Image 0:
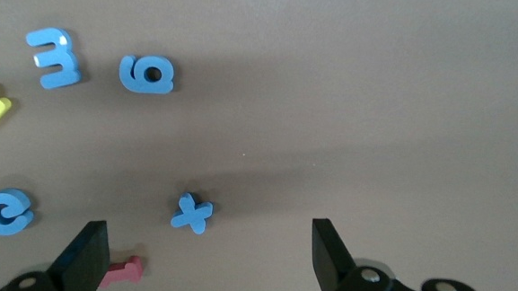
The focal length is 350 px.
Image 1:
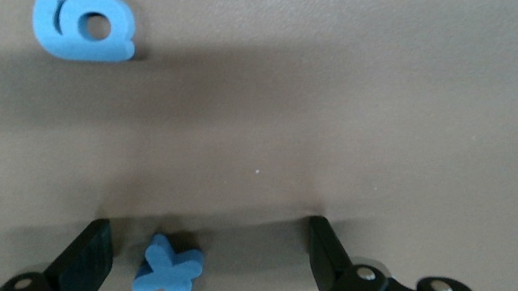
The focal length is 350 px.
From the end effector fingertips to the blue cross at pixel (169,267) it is 1.2 inches.
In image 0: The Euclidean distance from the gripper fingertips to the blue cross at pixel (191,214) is 3.1 inches.
